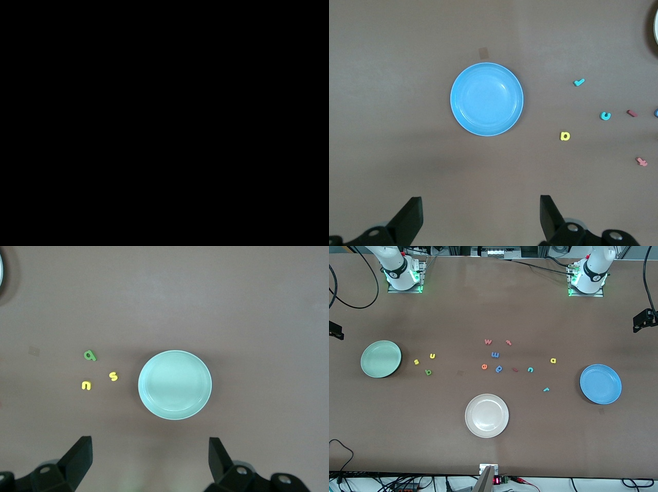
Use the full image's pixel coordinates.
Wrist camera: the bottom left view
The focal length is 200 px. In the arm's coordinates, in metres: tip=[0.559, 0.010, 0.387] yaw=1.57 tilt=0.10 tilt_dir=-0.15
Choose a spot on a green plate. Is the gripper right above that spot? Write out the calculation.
Green plate: pixel (175, 385)
Spot straight below the gripper: (162, 361)
Gap right in the image ≈ 0.035 m
Gap up in the image ≈ -0.068 m
Image right, in the arm's axes = (cos(yaw), sin(yaw)) = (cos(1.57), sin(1.57)) = (0.001, 1.000)
Image up, in the arm's axes = (-sin(yaw), cos(yaw)) = (-1.000, 0.001)
Move = gap right * image right + gap up * image up = 0.035 * (0.001, 1.000) + (-0.068) * (-1.000, 0.001) = (0.068, 0.035) m
Goal = tip + move = (0.559, 0.010) + (0.068, 0.035) = (0.627, 0.045) m
Distance to move = sqrt(0.068^2 + 0.035^2) = 0.076 m
Lined up (within 0.02 m)? 0.076 >= 0.02, so no
